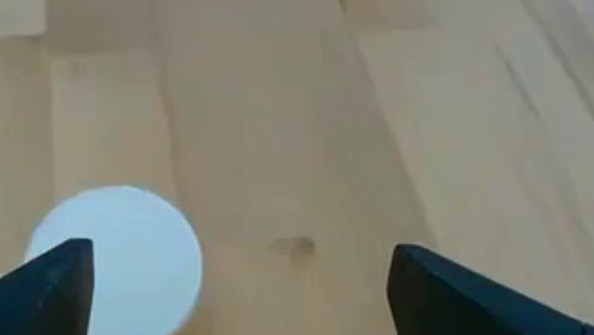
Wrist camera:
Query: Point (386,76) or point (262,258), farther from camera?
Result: Point (386,76).
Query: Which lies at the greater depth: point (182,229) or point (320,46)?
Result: Point (320,46).
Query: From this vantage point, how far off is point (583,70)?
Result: Approximately 327 mm.
